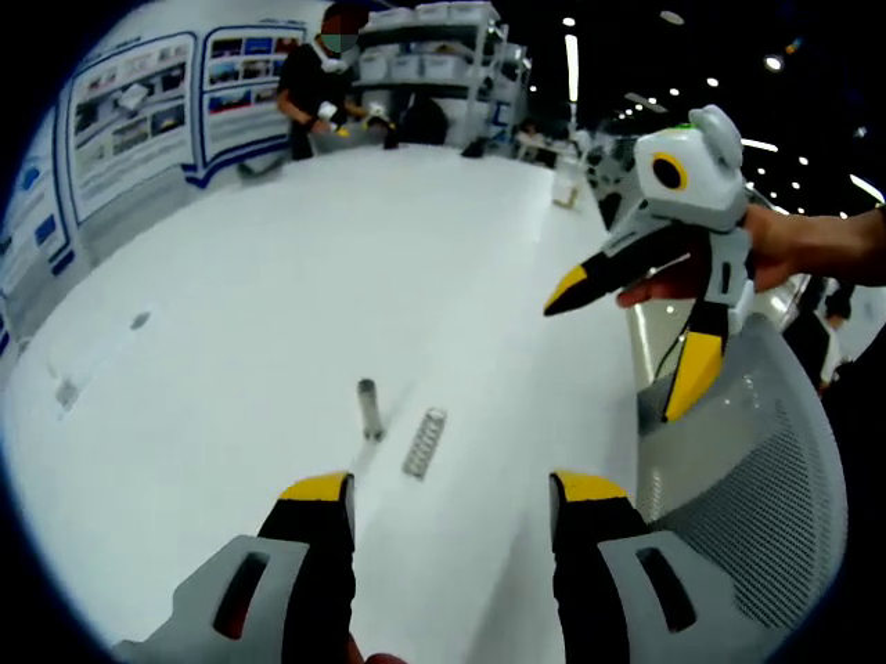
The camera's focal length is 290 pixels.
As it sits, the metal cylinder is 5.8 cm tall.
